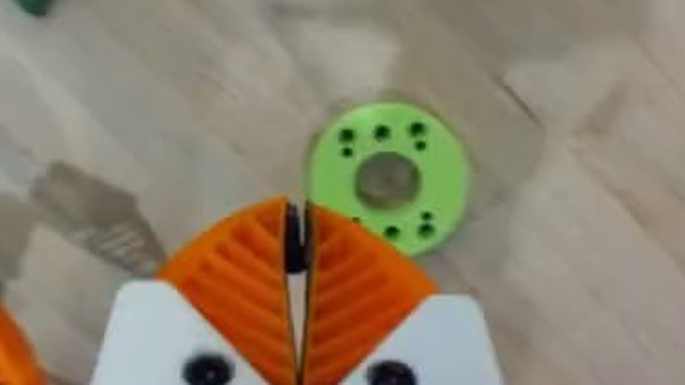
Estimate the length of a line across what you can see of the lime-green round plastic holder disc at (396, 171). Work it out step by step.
Actual size ~ 8.9 cm
Opposite edges: (324, 131), (464, 210)
Size in pixels = sqrt((464 - 324)**2 + (210 - 131)**2) = 161 px
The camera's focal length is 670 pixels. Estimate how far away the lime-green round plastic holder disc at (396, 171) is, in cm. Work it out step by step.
Depth = focal length * actual size / size in pixels = 670 * 8.9 / 161 = 37.0 cm
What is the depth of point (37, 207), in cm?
41.6
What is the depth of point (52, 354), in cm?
44.2
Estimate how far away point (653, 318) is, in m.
0.393
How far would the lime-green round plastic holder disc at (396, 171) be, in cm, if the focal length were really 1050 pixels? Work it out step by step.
Depth = focal length * actual size / size in pixels = 1050 * 8.9 / 161 = 58.0 cm
